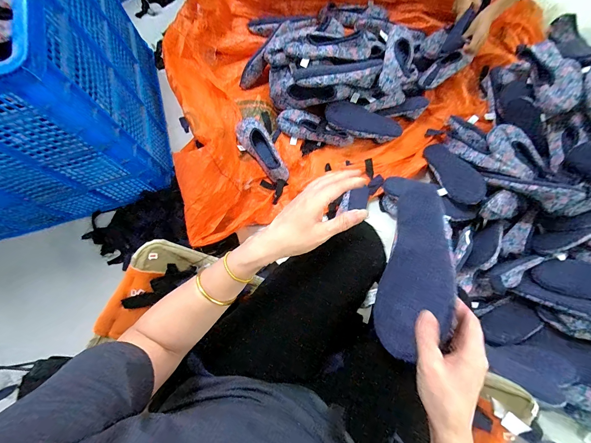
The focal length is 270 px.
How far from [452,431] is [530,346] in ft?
2.02

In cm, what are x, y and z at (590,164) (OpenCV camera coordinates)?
(74.1, -14.4, 68.1)

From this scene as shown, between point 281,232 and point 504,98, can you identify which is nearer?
point 281,232

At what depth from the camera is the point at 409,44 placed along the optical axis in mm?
849

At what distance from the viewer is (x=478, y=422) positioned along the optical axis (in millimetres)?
388

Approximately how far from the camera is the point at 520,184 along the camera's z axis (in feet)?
2.29

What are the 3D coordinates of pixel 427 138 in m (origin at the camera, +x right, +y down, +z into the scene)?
(0.460, -0.289, 0.943)

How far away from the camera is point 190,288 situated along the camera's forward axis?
340mm

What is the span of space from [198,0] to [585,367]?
58.24 inches

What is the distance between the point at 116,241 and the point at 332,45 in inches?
36.00

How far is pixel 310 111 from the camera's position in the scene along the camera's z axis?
0.92m

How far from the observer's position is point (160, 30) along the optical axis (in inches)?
46.37

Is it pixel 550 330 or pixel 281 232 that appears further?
pixel 550 330

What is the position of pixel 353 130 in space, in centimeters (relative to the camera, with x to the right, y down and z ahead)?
(18.7, -29.2, 86.7)

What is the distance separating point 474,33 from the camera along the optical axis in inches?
33.40

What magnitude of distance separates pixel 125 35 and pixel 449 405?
1186mm

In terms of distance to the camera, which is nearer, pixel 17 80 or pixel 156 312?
pixel 156 312

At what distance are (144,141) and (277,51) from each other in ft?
1.66

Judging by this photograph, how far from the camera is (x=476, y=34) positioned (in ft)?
2.78

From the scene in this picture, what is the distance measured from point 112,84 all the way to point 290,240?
706mm

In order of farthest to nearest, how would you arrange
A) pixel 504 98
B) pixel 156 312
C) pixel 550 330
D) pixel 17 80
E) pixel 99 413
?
pixel 504 98
pixel 550 330
pixel 17 80
pixel 156 312
pixel 99 413

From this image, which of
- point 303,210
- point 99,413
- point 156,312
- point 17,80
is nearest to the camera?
point 99,413

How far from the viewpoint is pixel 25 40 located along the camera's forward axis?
16.62 inches
